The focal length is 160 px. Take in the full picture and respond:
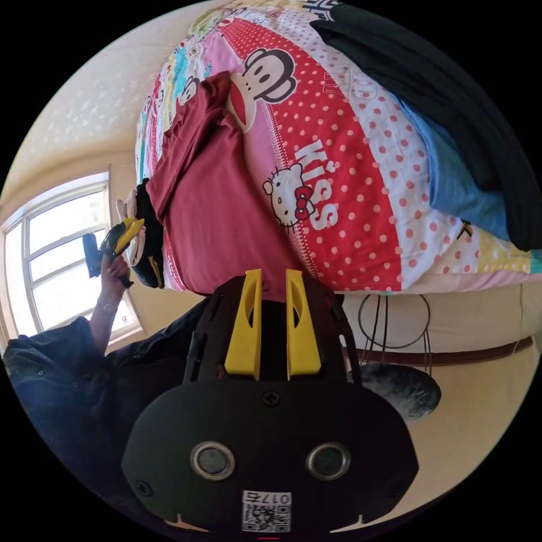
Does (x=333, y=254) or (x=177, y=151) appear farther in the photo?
(x=177, y=151)

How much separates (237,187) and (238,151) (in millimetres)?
69

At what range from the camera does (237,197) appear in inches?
10.00

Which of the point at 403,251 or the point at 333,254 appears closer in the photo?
the point at 403,251

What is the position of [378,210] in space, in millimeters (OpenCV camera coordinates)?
(119, -70, 139)

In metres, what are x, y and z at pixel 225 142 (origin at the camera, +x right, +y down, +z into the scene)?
(-0.086, -0.260, 0.241)

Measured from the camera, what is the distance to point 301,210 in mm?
193

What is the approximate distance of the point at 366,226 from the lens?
5.99 inches

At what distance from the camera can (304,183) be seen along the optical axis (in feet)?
0.595

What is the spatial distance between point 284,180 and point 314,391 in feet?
0.749

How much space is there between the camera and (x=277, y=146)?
187mm

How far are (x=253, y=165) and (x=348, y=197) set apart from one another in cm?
16.3

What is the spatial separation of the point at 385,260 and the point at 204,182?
0.382m

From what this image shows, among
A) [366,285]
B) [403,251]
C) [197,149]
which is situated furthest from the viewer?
[197,149]

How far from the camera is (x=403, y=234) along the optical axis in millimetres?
127

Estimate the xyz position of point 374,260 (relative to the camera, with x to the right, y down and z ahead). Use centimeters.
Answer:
(12.3, -1.6, 15.9)

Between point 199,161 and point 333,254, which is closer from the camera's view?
point 333,254

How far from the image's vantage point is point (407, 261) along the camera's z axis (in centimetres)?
13.3

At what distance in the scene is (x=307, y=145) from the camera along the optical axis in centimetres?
16.2

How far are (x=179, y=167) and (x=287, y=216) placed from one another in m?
0.380

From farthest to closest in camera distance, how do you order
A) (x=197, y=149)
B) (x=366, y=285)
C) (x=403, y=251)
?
(x=197, y=149), (x=366, y=285), (x=403, y=251)

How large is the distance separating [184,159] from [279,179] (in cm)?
32.2

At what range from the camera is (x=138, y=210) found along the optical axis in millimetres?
578
